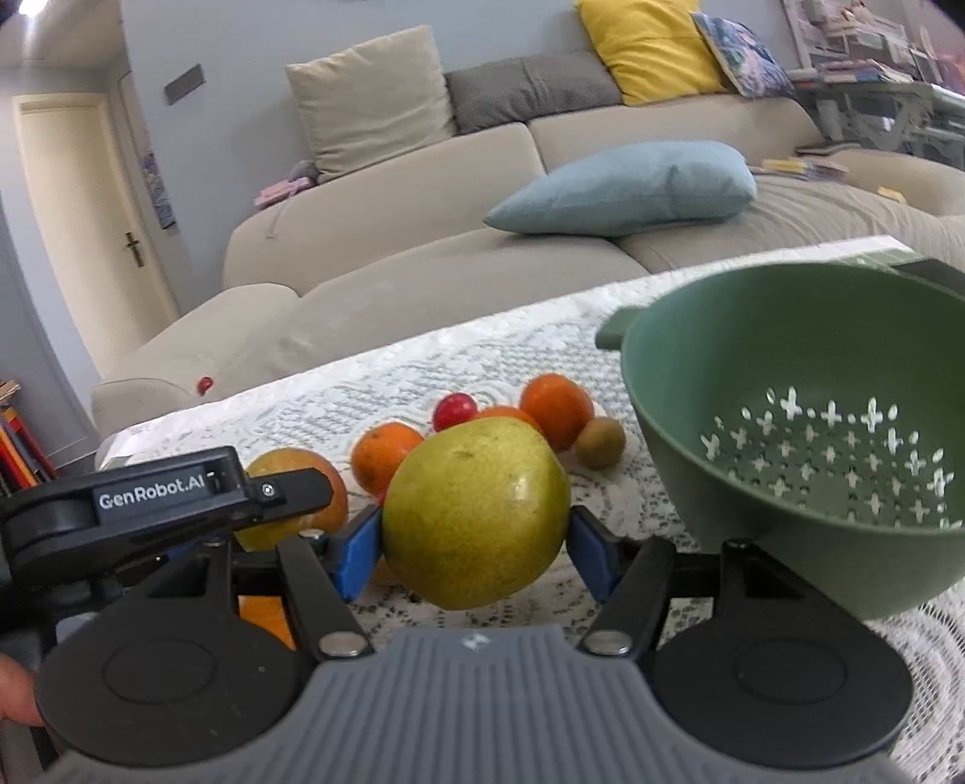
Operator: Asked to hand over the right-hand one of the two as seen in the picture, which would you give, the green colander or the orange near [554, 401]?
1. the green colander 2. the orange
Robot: 1
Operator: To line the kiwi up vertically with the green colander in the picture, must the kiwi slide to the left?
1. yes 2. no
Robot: 2
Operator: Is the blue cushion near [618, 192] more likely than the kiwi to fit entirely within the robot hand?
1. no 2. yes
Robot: 1
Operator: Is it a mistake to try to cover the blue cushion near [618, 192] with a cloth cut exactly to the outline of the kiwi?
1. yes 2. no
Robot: 1
